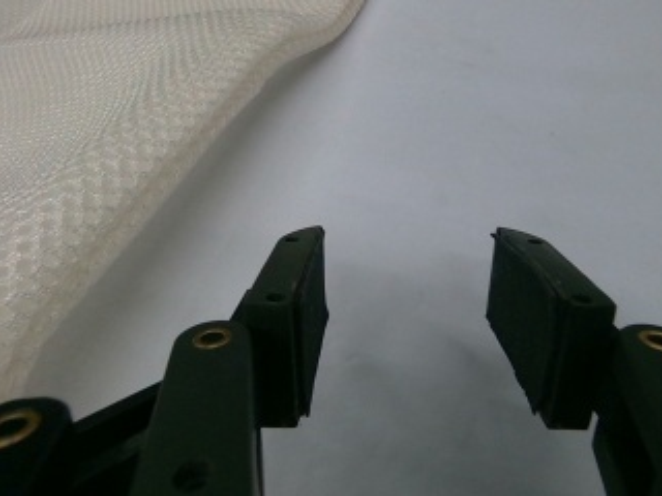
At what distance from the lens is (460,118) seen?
0.172 metres

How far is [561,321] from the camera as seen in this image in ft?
0.226

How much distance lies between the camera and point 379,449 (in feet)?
0.358

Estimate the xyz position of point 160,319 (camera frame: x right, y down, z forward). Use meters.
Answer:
(-0.050, 0.021, 0.139)

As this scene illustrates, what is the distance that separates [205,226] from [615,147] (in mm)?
149

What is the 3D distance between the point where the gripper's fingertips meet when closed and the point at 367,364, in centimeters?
2.9

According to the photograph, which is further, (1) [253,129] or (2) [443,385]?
(1) [253,129]

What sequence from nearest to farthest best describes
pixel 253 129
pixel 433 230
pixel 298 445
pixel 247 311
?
pixel 247 311
pixel 298 445
pixel 433 230
pixel 253 129

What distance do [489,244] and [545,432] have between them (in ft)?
0.186

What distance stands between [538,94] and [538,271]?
12.9cm

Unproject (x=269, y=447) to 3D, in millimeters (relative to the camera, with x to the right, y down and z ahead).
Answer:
(-15, 49, 113)

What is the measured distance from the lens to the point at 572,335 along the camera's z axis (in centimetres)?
6.8

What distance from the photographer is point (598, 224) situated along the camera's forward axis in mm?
137

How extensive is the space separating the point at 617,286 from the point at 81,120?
20.1 cm

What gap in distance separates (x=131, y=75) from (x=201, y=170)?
2.28 inches

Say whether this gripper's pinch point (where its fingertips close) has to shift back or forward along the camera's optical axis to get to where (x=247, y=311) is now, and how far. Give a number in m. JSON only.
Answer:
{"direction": "back", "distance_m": 0.041}

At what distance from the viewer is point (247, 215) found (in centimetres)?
15.7

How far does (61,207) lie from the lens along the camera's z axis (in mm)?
126

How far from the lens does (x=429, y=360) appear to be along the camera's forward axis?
0.120 m

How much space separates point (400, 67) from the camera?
194 millimetres

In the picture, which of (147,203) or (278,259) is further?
(147,203)

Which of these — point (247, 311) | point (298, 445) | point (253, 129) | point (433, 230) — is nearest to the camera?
point (247, 311)

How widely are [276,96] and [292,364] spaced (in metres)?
0.148

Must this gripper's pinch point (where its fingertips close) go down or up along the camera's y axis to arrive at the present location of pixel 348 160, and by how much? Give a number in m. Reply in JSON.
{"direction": "up", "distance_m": 0.039}

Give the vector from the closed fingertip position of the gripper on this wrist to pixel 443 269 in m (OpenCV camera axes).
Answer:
(0.016, 0.000, 0.024)

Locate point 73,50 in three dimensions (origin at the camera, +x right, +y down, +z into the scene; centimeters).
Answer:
(-11.9, -9.2, 21.8)

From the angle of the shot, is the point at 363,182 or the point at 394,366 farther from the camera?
the point at 363,182
